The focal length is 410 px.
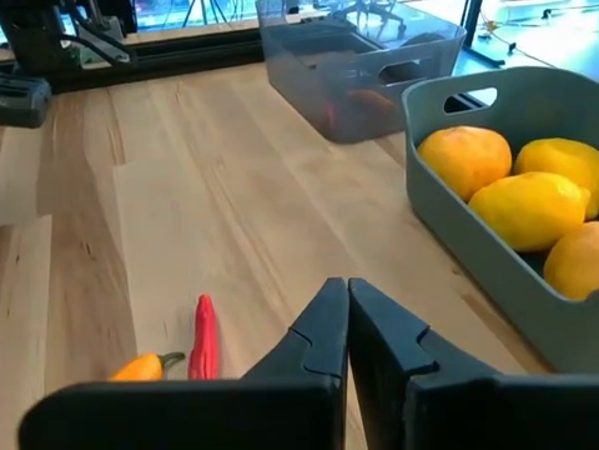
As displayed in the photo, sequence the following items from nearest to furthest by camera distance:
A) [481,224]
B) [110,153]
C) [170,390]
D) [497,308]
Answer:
[170,390] → [481,224] → [497,308] → [110,153]

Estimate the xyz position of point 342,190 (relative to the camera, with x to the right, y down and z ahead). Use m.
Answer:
(0.034, -0.026, 0.313)

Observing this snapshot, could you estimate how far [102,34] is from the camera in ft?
1.59

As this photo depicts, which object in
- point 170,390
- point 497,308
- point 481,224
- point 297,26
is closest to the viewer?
point 170,390

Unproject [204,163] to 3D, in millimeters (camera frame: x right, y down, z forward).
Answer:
(-80, -52, 344)

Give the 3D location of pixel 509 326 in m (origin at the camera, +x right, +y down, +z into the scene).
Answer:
(0.116, 0.056, 0.218)

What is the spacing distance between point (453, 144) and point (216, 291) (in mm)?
176

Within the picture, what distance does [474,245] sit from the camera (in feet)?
0.72

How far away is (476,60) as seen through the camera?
2.75m

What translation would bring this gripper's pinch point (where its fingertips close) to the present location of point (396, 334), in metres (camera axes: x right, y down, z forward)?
(0.002, 0.000, -0.037)

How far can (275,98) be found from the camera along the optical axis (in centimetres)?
43.6

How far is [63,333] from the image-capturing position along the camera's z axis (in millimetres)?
222

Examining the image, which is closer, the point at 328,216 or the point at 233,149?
the point at 328,216

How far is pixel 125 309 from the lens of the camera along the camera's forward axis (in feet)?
0.76

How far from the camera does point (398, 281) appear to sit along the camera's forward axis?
0.802 ft

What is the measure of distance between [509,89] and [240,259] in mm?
229

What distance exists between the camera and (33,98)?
0.27 m

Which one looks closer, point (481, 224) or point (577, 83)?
point (481, 224)

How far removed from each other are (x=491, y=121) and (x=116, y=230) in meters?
0.28

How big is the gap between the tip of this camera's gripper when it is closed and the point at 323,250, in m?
0.16

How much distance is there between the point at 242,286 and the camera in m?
0.24

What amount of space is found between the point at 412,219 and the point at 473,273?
66 millimetres

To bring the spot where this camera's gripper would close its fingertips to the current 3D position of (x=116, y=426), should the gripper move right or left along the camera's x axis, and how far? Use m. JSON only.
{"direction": "left", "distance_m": 0.031}

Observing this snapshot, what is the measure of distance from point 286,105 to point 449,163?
0.22 m

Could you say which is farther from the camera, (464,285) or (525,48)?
(525,48)

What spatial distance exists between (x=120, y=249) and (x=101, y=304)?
44 millimetres

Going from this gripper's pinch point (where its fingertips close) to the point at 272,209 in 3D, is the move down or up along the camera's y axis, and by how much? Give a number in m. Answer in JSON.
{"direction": "up", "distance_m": 0.030}
